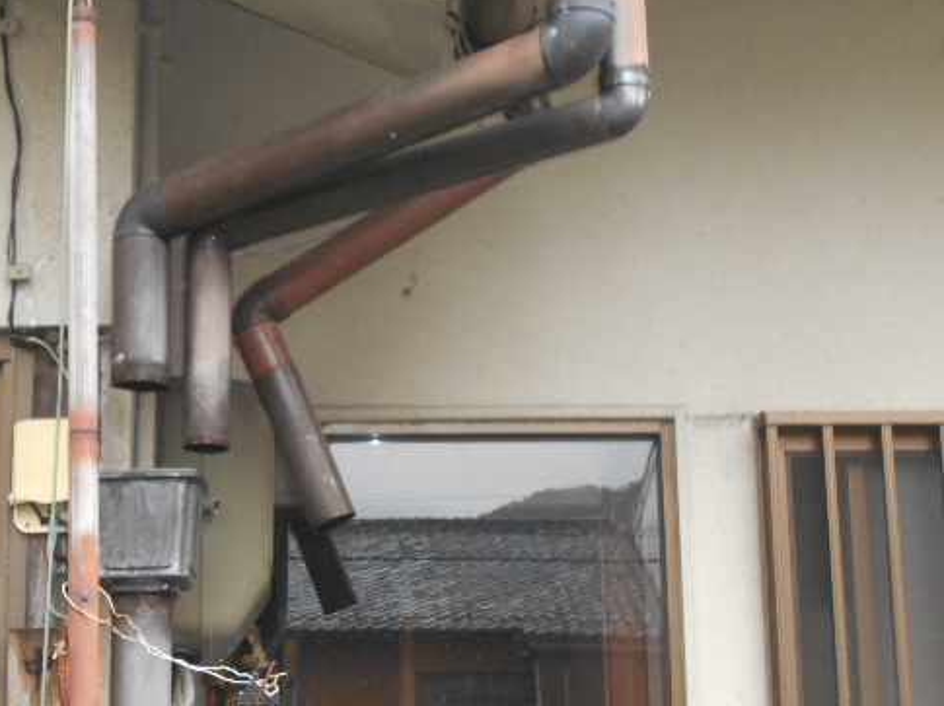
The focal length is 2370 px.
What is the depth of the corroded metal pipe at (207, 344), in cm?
319.0
